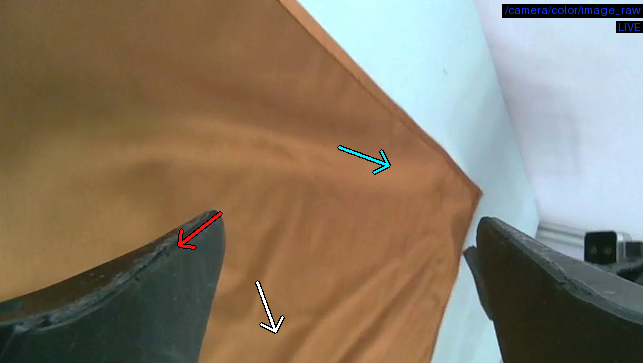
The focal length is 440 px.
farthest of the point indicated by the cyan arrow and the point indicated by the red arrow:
the point indicated by the cyan arrow
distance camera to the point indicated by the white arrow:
26.6 centimetres
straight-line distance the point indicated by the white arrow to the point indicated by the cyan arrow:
14.7 centimetres
